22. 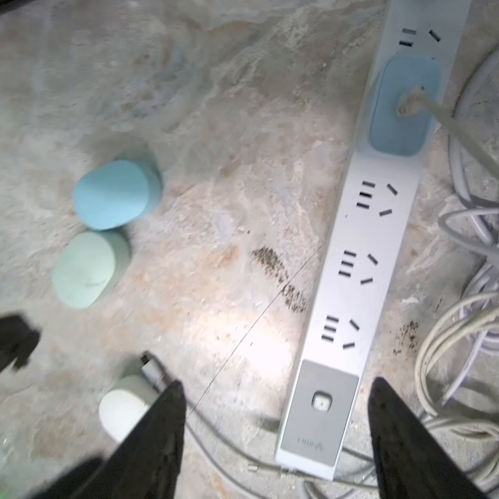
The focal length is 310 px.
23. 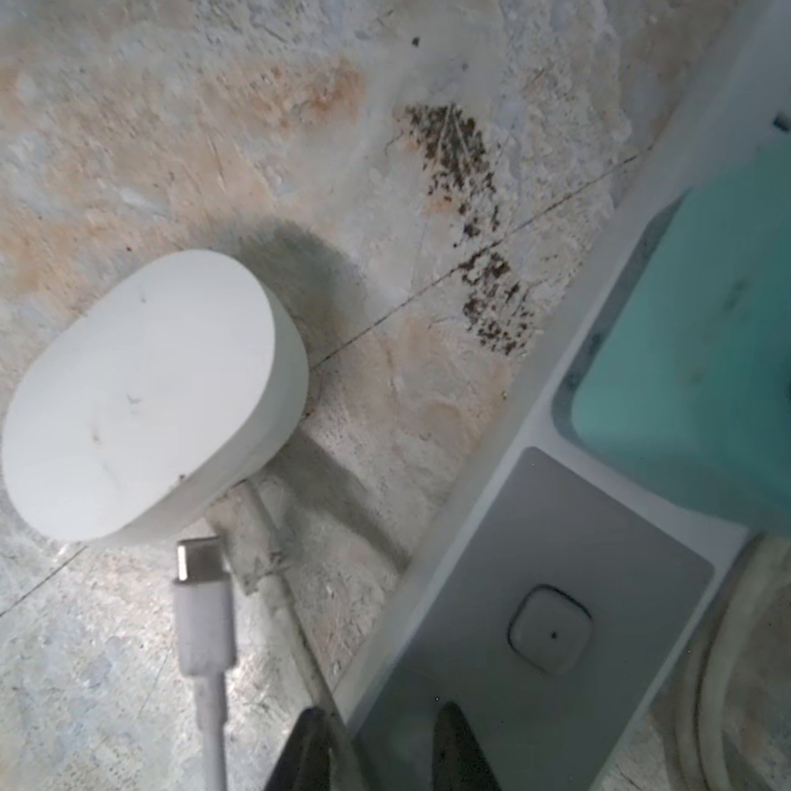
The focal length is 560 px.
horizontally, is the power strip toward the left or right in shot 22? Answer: Right.
